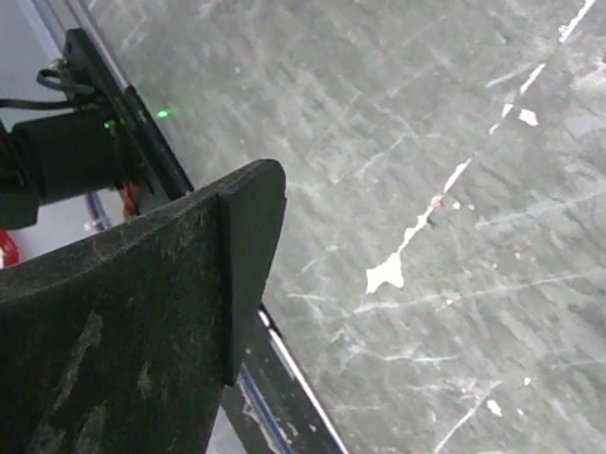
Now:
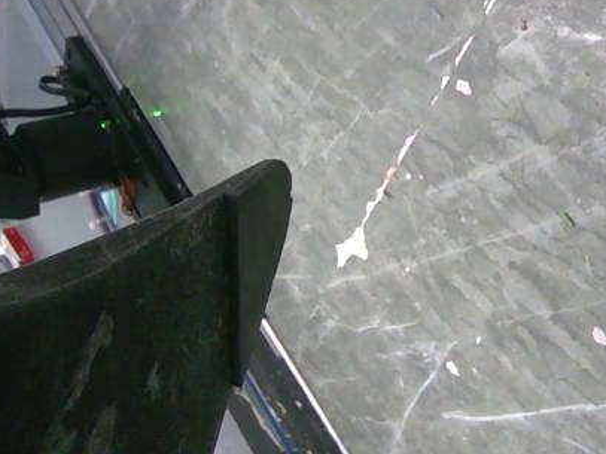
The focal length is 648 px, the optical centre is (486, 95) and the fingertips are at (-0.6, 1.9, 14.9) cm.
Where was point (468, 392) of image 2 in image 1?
[511, 433]
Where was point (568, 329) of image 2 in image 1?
out of view
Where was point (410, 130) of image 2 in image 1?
[462, 157]
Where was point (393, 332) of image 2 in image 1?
[428, 365]
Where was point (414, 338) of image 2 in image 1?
[452, 373]
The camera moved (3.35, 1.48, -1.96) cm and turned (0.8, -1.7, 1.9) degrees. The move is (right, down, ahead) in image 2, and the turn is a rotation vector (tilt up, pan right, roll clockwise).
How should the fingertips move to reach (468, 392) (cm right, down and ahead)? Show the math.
Same point in image 1: (511, 433)
Lens distortion: small
Without the rotation = (511, 433) rotated by (-0.8, 1.7, -1.9) degrees = (542, 444)
Parallax in x = 542 - 468 = 74 px
Pixels from centre = 542 - 486 = 56 px
Depth = (focal length · move right - pixels from centre · move ahead) / parallax = (648 · 3.35 - 56 · (-1.96)) / 74 = (2170.8 - (-109.76)) / 74 = 2280.56 / 74 = 30.8 cm
Right of the camera = (x - centre x) · depth / focal length = (468 - 486) · 30.8 / 648 = -0.9 cm
Down from the camera = (y - centre y) · depth / focal length = (392 - 95) · 30.8 / 648 = 14.1 cm
Offset = (right, down, depth) - fingertips = (-0.9, 14.1, 30.8) - (-0.6, 1.9, 14.9) = (-0.3, 12.2, 15.9) cm
Between the fingers? no
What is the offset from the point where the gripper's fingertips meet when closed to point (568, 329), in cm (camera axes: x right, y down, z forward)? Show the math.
Same point in image 1: out of view, so can't triangulate
Depth ≈ 26.0 cm
Right of the camera = (x - centre x) · depth / focal length = (568 - 486) · 26.0 / 648 = 3.3 cm
Down from the camera = (y - centre y) · depth / focal length = (329 - 95) · 26.0 / 648 = 9.4 cm
Offset = (right, down, depth) - fingertips = (3.3, 9.4, 26.0) - (-0.6, 1.9, 14.9) = (3.9, 7.5, 11.1) cm
Between the fingers? no
